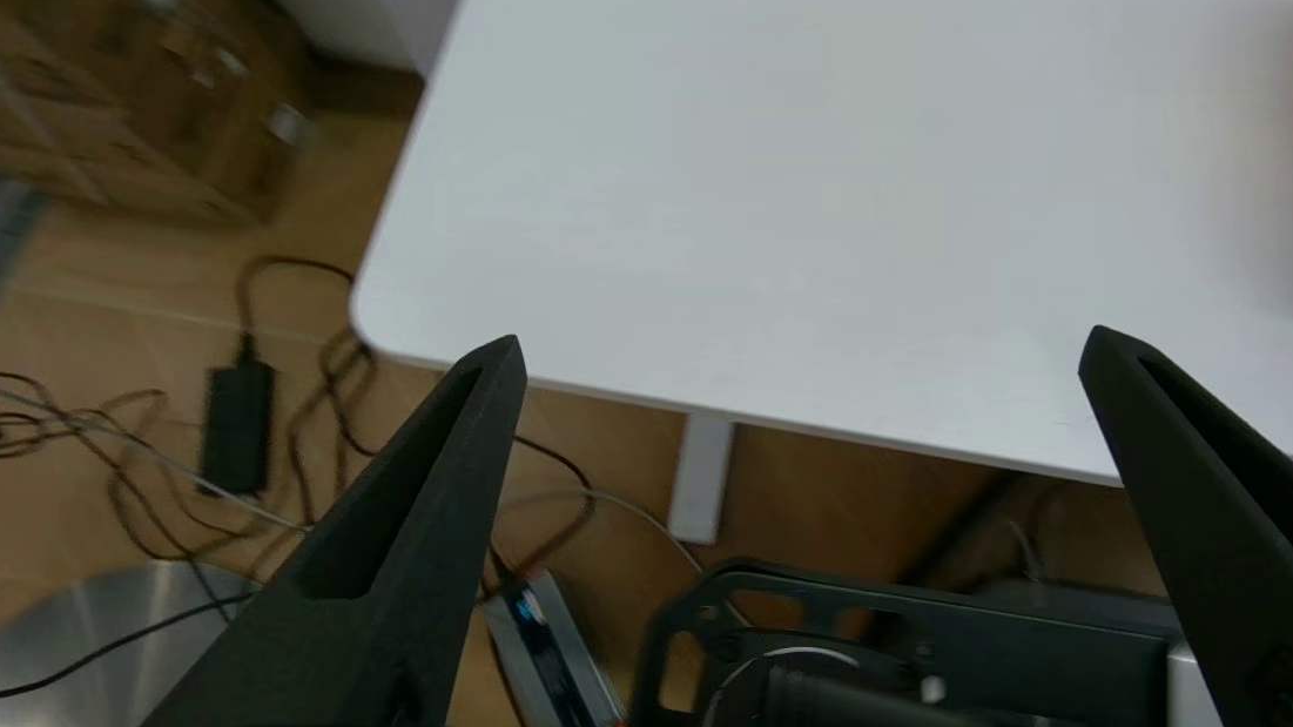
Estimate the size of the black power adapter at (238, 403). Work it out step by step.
Real span ~ 19.5 cm
Opposite edges: (232, 492), (243, 338)
Apparent span = sqrt((243 - 232)**2 + (492 - 338)**2) = 154 px
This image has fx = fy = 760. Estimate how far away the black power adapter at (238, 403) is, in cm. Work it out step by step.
Distance from the camera = focal length * real span / apparent span = 760 * 19.5 / 154 = 96.2 cm
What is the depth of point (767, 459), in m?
0.869
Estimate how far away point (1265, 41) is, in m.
0.434
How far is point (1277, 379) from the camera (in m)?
0.376
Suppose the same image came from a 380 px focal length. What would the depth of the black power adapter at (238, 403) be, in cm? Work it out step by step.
Distance from the camera = focal length * real span / apparent span = 380 * 19.5 / 154 = 48.1 cm
